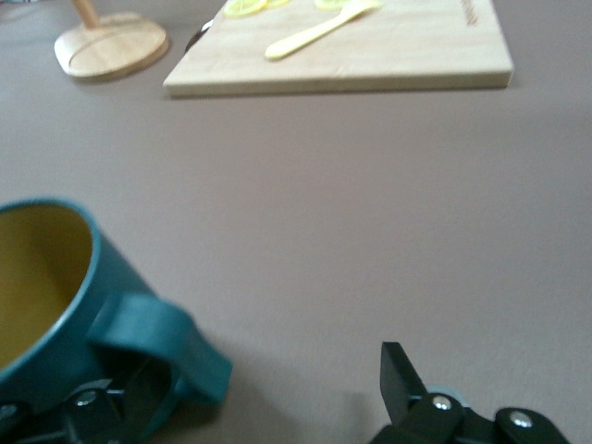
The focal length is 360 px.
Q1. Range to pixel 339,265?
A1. ~0.22 metres

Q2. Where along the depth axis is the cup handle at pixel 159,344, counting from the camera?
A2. ~0.11 metres

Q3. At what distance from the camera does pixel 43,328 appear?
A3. ~0.18 metres

